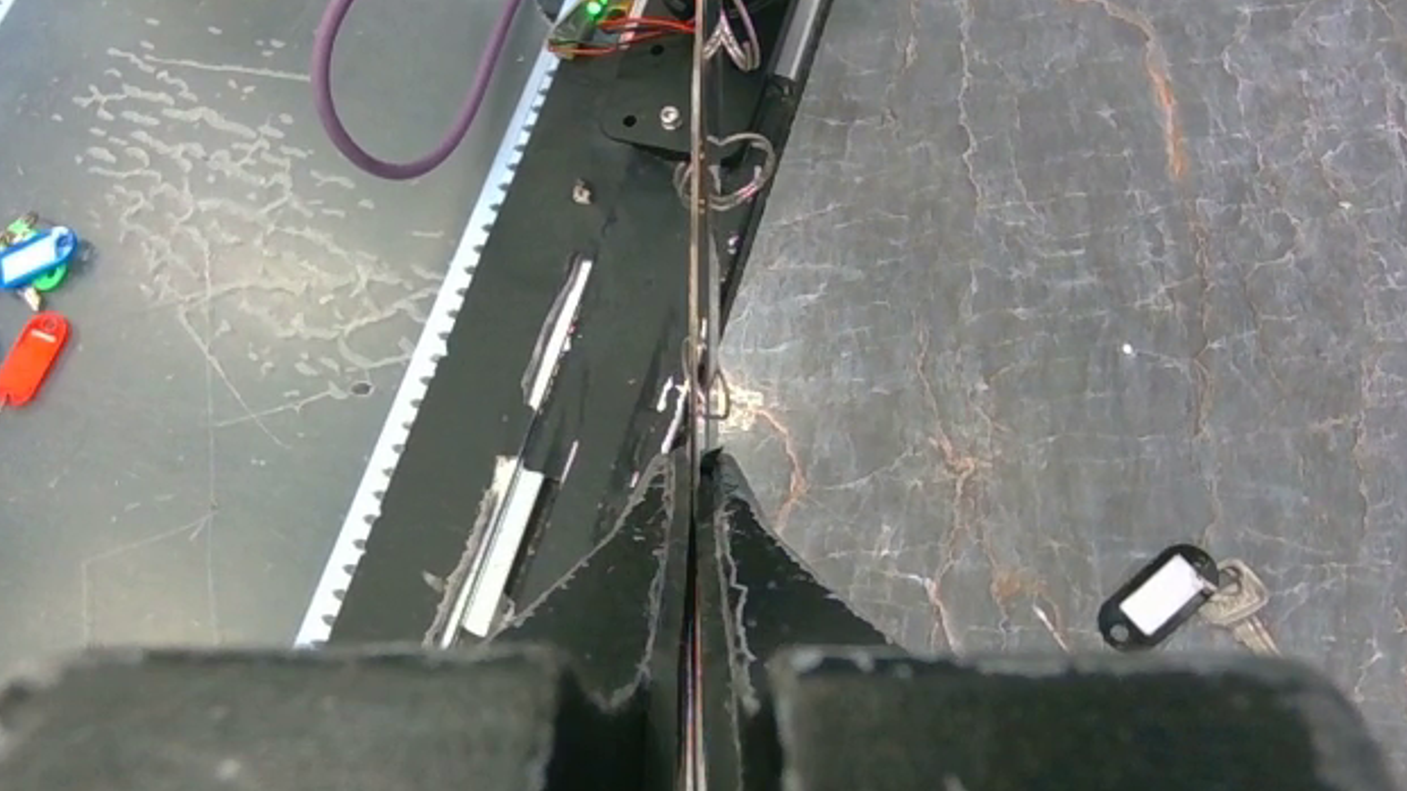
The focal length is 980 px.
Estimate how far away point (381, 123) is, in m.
0.487
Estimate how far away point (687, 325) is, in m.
0.422
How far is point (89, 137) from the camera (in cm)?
51.8
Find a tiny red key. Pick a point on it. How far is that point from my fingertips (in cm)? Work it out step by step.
Where the fingertips would meet: pixel (696, 474), depth ~ 15.0 cm
Tiny red key: pixel (48, 332), depth ~ 47.7 cm
Ahead = object depth - fingertip depth = 47.7 - 15.0 = 32.7 cm
Right of the fingertips ~ -32.2 cm
Down from the fingertips ~ -3.2 cm
Straight-line distance = sqrt(ahead**2 + right**2 + down**2) = sqrt(32.7**2 + (-32.2)**2 + (-3.2)**2) = 46.0 cm
